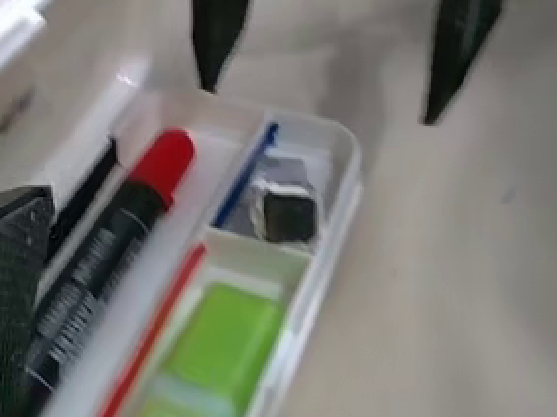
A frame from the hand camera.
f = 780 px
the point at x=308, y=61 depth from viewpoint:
316 mm
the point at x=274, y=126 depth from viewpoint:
278 mm
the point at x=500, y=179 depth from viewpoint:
270 mm
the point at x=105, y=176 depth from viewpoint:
258 mm
